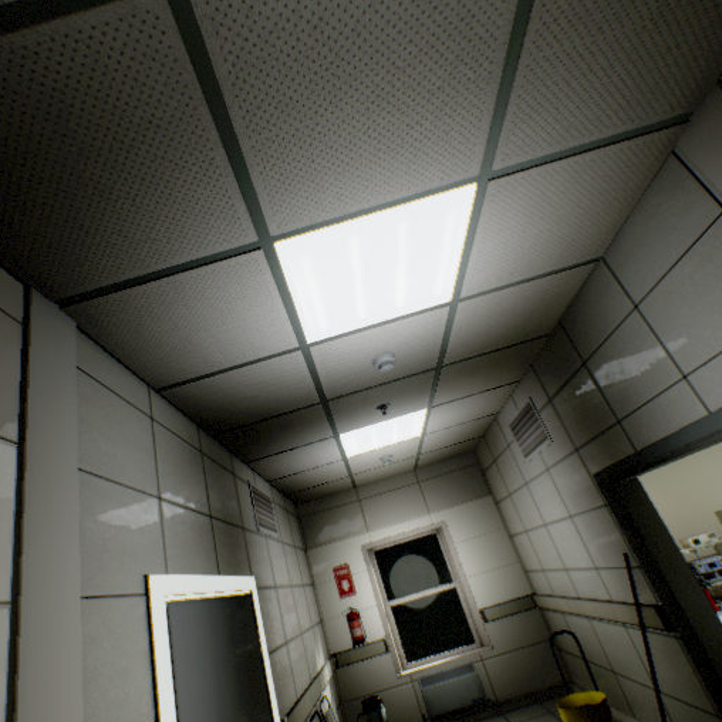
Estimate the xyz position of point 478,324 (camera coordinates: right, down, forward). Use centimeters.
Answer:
(83, -26, 337)

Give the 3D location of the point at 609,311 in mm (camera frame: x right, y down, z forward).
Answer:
(1631, -325, 3163)

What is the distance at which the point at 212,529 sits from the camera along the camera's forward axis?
314 centimetres

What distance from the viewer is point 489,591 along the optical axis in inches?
263

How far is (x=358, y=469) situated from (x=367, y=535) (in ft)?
4.66

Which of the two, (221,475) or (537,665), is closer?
(221,475)

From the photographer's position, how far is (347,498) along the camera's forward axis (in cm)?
732

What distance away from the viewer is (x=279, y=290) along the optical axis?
2.32m

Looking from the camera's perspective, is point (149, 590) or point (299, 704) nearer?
point (149, 590)

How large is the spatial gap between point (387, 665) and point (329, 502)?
235 centimetres

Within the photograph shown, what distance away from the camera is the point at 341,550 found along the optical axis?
699 centimetres

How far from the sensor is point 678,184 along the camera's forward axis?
236cm

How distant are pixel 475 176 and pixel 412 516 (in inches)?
238

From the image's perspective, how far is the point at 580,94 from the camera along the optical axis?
1.83 meters

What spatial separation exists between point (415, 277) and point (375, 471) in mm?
4615

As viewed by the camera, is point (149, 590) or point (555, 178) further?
point (555, 178)

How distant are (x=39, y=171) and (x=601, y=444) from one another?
3.95 meters

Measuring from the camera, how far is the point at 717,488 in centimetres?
718

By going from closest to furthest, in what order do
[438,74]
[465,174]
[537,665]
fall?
1. [438,74]
2. [465,174]
3. [537,665]

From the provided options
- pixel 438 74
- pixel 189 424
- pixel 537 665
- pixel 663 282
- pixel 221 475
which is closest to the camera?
pixel 438 74

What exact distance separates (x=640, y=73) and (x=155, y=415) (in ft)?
9.47

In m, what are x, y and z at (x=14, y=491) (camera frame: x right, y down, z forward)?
(-1.14, 0.43, 1.40)

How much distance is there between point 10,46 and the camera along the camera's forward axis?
1.09m
